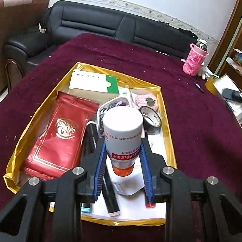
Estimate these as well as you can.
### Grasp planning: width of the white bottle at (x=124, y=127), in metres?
Approx. 0.027 m

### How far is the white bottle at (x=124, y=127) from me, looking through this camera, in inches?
Approx. 3.9 in

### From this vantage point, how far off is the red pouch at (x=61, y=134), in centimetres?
Approx. 20.5 cm

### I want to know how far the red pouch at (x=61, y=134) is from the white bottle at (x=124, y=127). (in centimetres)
Approx. 14.3 cm

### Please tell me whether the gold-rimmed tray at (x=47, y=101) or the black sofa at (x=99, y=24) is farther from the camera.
The black sofa

